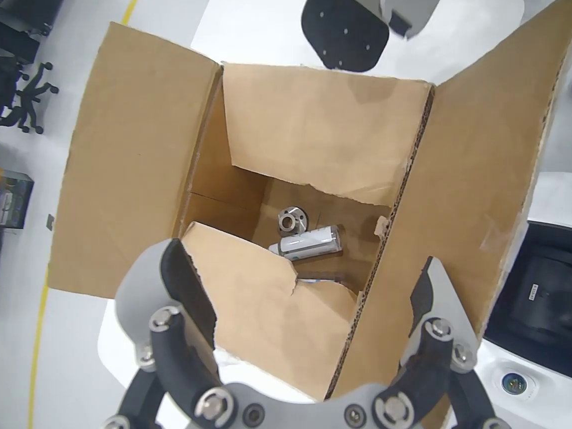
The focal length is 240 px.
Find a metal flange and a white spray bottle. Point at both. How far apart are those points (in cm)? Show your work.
Metal flange: at (292, 218), depth ~ 39.0 cm
White spray bottle: at (309, 241), depth ~ 35.9 cm
Difference across the image ~ 4.7 cm
Depth difference = 39.0 - 35.9 = 3.1 cm
Total distance = sqrt(difference across the image**2 + depth difference**2) = sqrt(4.7**2 + 3.1**2) = 5.6 cm
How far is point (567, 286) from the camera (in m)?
0.524
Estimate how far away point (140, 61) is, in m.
0.242
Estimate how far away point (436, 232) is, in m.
0.138
